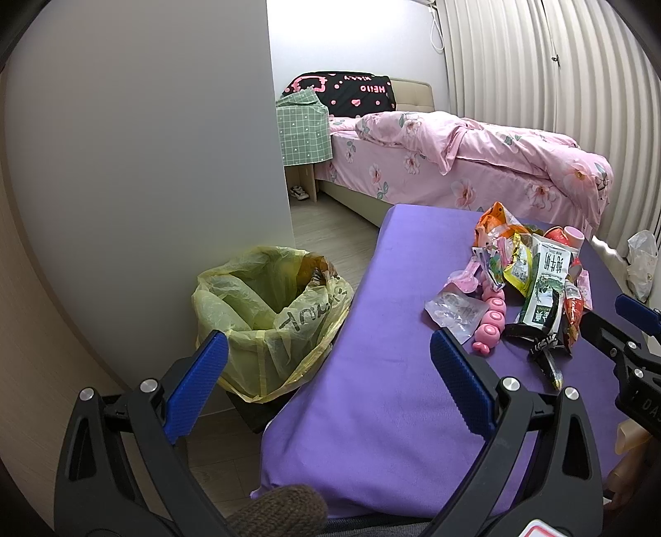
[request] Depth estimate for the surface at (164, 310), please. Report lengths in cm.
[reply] 41.5 cm
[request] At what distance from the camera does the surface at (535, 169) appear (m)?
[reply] 0.526 m
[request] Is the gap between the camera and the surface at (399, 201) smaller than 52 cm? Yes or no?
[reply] No
